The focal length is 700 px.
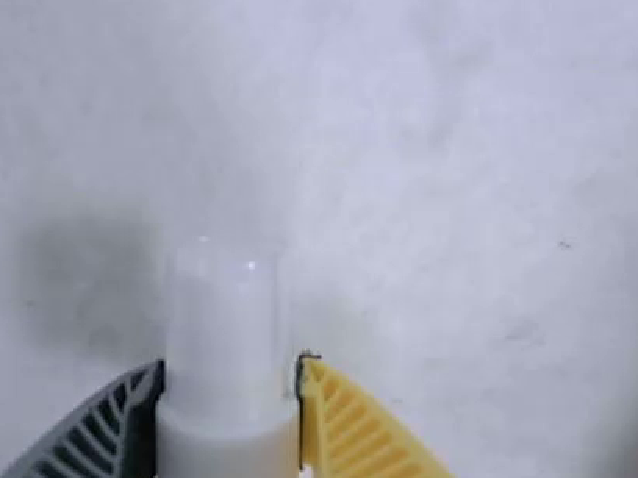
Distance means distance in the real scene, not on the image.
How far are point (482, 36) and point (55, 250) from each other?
10.0 cm

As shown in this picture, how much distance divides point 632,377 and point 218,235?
10.4 centimetres

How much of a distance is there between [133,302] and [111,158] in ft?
0.100

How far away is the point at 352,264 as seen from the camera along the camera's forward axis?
0.155 metres

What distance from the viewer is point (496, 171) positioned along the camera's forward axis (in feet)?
0.523

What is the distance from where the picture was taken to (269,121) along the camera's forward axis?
147mm

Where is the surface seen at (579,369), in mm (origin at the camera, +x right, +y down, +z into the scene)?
(61, 31, 171)

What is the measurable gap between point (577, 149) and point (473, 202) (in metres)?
0.026

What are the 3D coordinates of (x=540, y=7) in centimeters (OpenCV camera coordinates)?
(4.6, -4.8, 15.7)

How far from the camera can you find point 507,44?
156 millimetres

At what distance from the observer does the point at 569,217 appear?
0.541ft

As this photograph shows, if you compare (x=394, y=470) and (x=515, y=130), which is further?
(x=515, y=130)

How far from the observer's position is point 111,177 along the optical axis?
5.63 inches

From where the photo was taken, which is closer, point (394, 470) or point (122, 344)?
point (394, 470)

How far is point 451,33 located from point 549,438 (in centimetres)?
9.6

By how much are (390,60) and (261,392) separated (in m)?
0.075

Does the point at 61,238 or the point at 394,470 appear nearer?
the point at 394,470

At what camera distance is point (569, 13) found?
159mm

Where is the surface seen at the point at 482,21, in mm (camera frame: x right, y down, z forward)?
(34, -45, 154)

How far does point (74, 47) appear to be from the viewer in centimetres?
13.8

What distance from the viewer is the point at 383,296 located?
0.158 m
